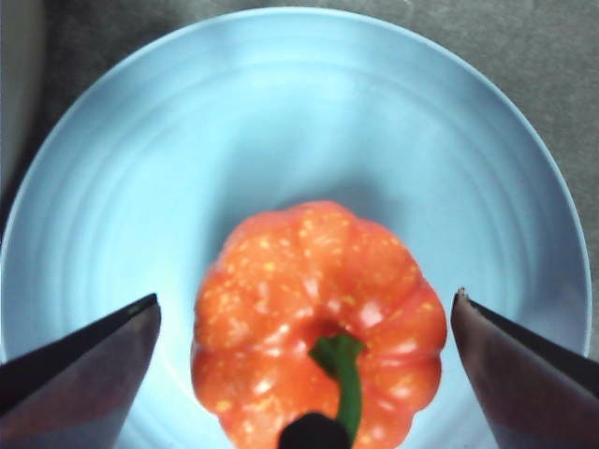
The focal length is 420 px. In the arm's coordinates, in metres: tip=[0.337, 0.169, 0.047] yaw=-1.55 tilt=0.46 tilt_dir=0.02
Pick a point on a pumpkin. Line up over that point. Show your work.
Pumpkin: pixel (323, 359)
Going straight down, the gripper lands at: (306, 304)
Offset right in the image ≈ 0.004 m
Offset up in the image ≈ -0.010 m
Image right, in the arm's axes = (cos(yaw), sin(yaw)) = (cos(-1.55), sin(-1.55)) = (0.021, -1.000)
Image up, in the arm's axes = (-sin(yaw), cos(yaw)) = (1.000, 0.021)
Move = offset right * image right + offset up * image up = 0.004 * (0.021, -1.000) + (-0.010) * (1.000, 0.021) = (-0.010, -0.004) m
Target = tip + move = (0.337, 0.169) + (-0.010, -0.004) = (0.327, 0.165) m
Distance to move = sqrt((-0.010)^2 + (-0.004)^2) = 0.011 m
Already lined up (within 0.02 m)? 0.011 < 0.02, so yes
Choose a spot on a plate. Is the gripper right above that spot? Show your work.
Plate: pixel (123, 168)
Going straight down, the gripper lands at: (306, 304)
Offset right in the image ≈ -0.070 m
Offset up in the image ≈ 0.047 m
Image right, in the arm's axes = (cos(yaw), sin(yaw)) = (cos(-1.55), sin(-1.55)) = (0.021, -1.000)
Image up, in the arm's axes = (-sin(yaw), cos(yaw)) = (1.000, 0.021)
Move = offset right * image right + offset up * image up = -0.070 * (0.021, -1.000) + 0.047 * (1.000, 0.021) = (0.046, 0.071) m
Target = tip + move = (0.337, 0.169) + (0.046, 0.071) = (0.383, 0.240) m
Distance to move = sqrt(0.046^2 + 0.071^2) = 0.085 m
Lined up (within 0.02 m)? 0.085 >= 0.02, so no
